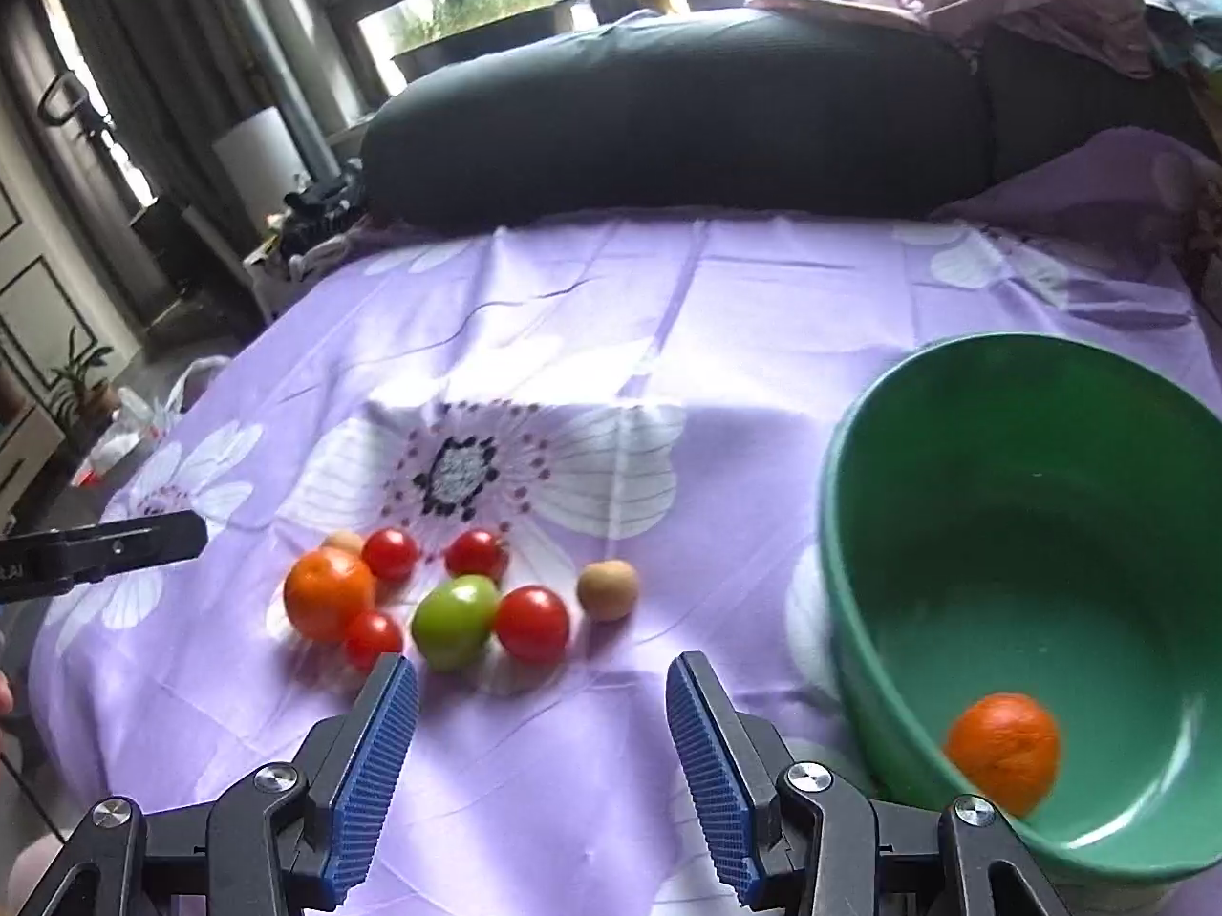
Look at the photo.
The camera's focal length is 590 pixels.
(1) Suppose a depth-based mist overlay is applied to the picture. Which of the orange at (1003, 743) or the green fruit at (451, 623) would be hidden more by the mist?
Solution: The green fruit
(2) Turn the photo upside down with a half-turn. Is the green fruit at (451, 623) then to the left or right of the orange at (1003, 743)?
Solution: Right
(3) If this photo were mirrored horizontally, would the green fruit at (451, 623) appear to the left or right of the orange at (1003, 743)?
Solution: Right
